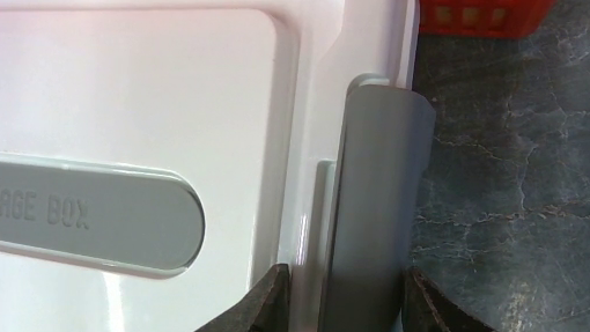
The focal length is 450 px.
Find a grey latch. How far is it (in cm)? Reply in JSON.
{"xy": [389, 120], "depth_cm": 13.3}
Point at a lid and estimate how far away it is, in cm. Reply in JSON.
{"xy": [167, 82], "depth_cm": 15.6}
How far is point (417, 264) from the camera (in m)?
0.29
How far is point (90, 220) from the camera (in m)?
0.17
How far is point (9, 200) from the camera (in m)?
0.18
